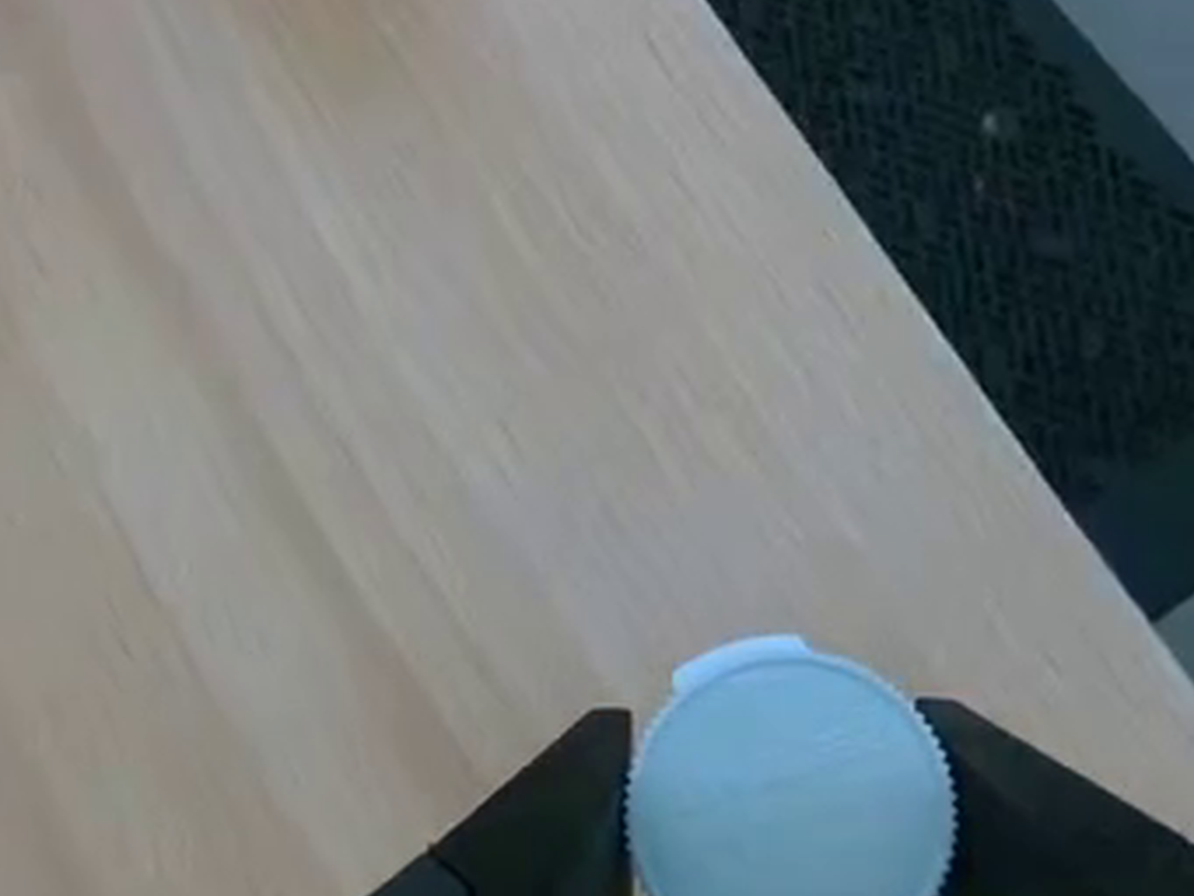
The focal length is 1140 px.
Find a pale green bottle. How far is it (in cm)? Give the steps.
Pixel: (789, 813)
Opposite edges: (641, 738), (938, 887)
Size in pixels = √((938 − 641)² + (887 − 738)²) = 332 px
True size ≈ 2.6 cm
Depth = focal length × true size ÷ size in pixels = 1140 × 2.6 ÷ 332 = 8.9 cm
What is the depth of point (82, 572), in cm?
17.2
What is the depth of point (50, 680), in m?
0.169
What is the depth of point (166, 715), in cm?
16.8
